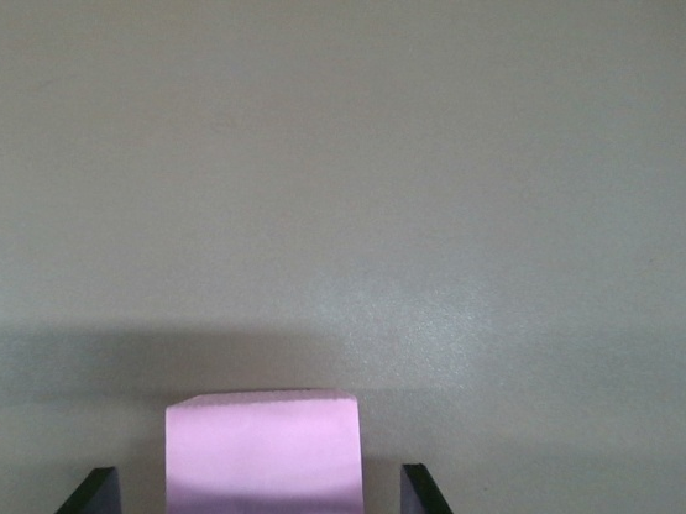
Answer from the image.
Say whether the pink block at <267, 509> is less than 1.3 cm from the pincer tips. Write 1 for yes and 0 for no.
0
